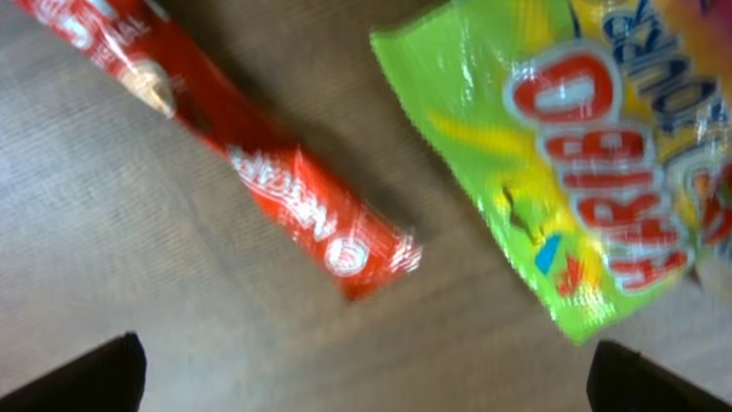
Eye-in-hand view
Prompt: Report the depth value at pixel x=380, y=201. (Unit: millimetres)
Response: 171

Prompt: Give me the depth of pixel x=625, y=301. (Unit: millimetres)
Response: 168

Prompt: Is pixel x=405, y=178 more than 300 millimeters from where the picture was taken? True or false?
Response: False

Prompt: Out of pixel x=56, y=387 and pixel x=458, y=243, which is closer in?
Response: pixel x=56, y=387

Prompt: From the camera's point of view, is pixel x=357, y=312 or pixel x=712, y=30 farther away?
Response: pixel x=357, y=312

